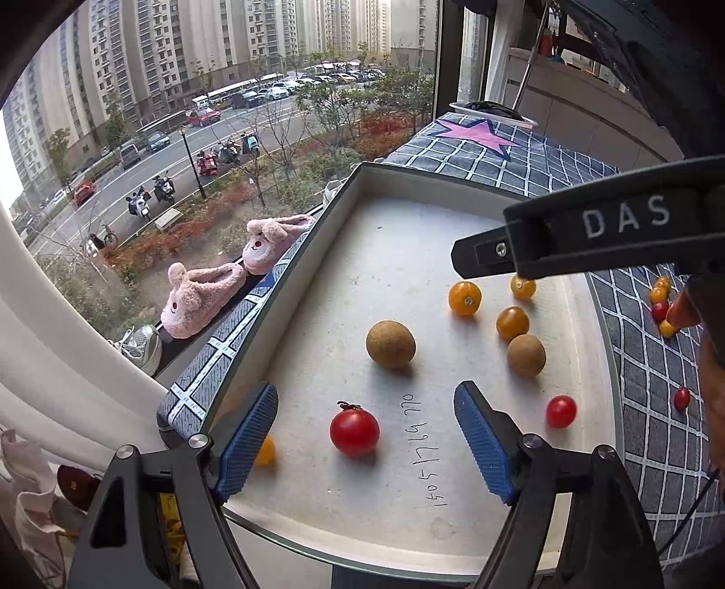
Estimate the distance from the camera to point 456,279.
Answer: 19.7 centimetres
Estimate the distance from the camera to point 302,534.
Answer: 9.5 centimetres
Estimate the distance from the camera to point 514,324.
Answer: 15.3 centimetres
Estimate the distance from the camera to point 525,459.
Answer: 6.5 centimetres
Estimate the distance from the camera to point 315,283.
Answer: 19.6 centimetres
Estimate the distance from the camera to point 360,298.
Answer: 18.6 centimetres
What is the distance between the camera and point 133,373?
Answer: 35.1 centimetres
